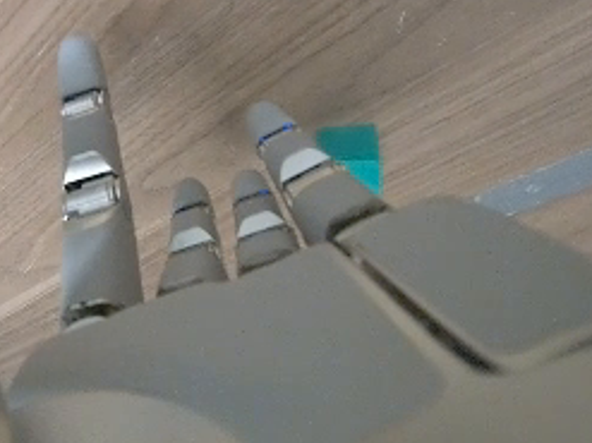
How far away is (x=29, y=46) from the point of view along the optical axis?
0.779 ft

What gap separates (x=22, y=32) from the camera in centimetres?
23.2

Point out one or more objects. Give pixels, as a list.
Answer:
- teal block (353, 156)

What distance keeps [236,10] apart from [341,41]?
47mm

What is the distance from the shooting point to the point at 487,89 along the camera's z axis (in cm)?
26.3

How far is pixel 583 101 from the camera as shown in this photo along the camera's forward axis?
10.57 inches

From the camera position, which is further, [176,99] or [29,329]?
[29,329]

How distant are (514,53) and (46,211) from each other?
0.818 feet

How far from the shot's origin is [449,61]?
253 mm

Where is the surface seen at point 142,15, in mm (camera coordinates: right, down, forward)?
(-68, -87, 231)

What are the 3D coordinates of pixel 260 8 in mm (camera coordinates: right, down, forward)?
(-16, -85, 233)

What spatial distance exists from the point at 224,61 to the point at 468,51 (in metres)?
0.099

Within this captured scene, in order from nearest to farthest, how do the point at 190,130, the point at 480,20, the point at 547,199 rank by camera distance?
the point at 480,20 < the point at 190,130 < the point at 547,199

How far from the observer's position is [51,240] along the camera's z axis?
324mm

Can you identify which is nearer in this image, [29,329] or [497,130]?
[497,130]

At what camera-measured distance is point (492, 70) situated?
0.843 ft

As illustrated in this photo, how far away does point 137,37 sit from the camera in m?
0.238

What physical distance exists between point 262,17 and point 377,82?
58mm
